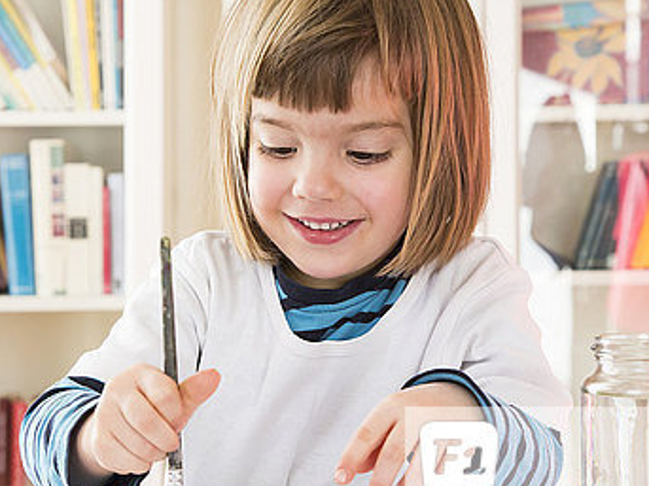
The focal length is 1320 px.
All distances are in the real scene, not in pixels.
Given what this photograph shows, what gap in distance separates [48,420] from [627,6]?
162cm

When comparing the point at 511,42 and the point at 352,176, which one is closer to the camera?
the point at 352,176

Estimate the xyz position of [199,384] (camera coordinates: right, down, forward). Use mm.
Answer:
(-69, 78, 727)

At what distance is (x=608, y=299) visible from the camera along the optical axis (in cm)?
230

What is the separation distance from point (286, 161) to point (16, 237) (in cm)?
129

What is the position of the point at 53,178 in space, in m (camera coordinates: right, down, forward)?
(-0.47, -0.11, 2.27)

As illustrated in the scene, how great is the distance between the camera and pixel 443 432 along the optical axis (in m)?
0.80

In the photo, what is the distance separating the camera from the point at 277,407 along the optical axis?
1148 mm

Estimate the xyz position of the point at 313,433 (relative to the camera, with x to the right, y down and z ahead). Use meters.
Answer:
(-0.01, 0.17, 1.15)

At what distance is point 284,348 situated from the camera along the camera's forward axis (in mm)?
1155

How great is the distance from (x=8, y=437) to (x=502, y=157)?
97cm

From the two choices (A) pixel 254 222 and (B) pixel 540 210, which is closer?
(A) pixel 254 222

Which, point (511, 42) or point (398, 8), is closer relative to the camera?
point (398, 8)

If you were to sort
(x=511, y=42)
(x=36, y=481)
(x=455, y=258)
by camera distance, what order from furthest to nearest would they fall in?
1. (x=511, y=42)
2. (x=455, y=258)
3. (x=36, y=481)

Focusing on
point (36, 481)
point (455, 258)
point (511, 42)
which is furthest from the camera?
point (511, 42)

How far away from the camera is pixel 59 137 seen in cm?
228

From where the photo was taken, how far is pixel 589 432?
2.30ft

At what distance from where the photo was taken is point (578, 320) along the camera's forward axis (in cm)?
228

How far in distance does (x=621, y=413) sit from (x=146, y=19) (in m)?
1.68

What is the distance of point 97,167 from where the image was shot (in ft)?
7.44

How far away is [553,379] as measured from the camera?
38.9 inches

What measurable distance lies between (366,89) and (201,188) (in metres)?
1.30

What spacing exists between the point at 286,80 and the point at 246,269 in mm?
224
